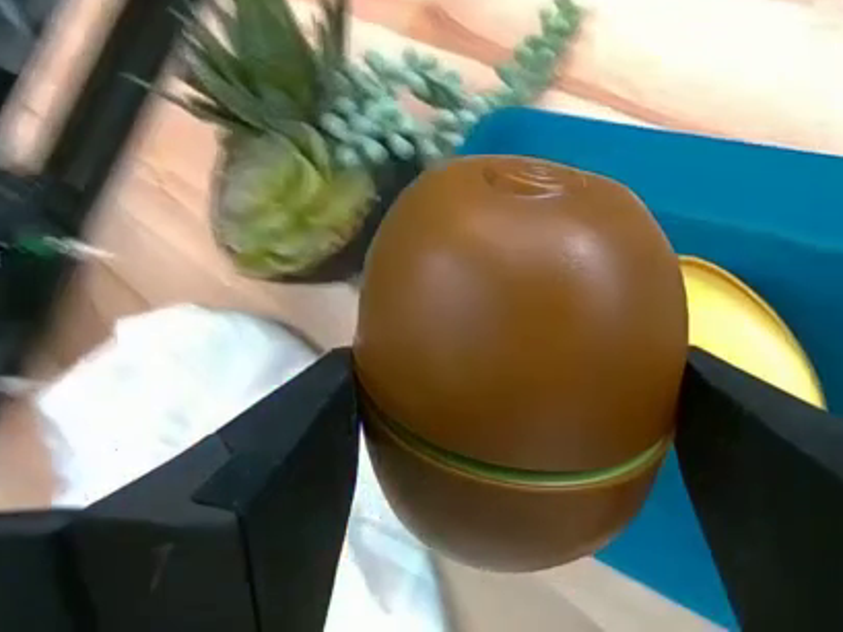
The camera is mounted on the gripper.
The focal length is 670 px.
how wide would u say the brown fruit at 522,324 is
~1.8in
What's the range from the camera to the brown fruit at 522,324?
~3.3in
